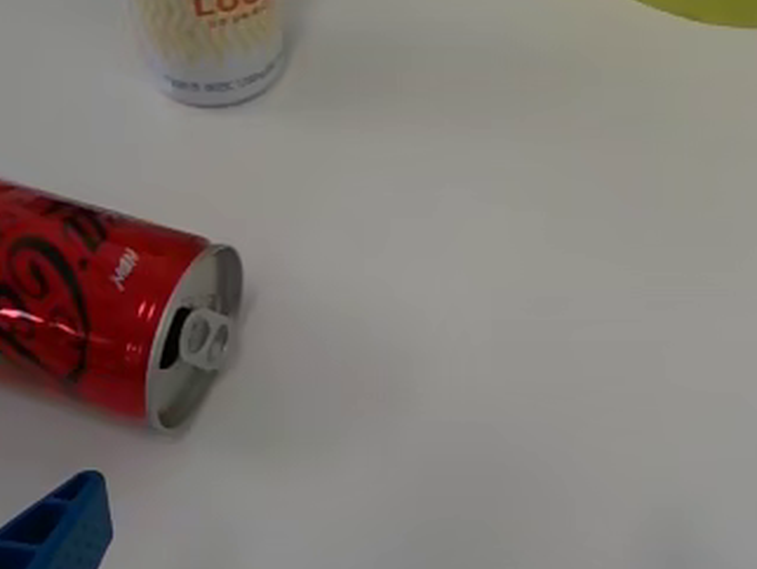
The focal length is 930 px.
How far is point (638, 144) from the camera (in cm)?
35.4
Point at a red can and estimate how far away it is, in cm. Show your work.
Position in the image: (102, 309)
Edge pixels: (22, 379), (74, 203)
Span in the image = sqrt((74 - 22)**2 + (379 - 203)**2) = 184 px
True span ~ 4.7 cm
Distance from the camera = focal length * true span / span in the image = 930 * 4.7 / 184 = 23.8 cm
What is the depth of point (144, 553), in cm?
23.8
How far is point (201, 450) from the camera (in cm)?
25.9
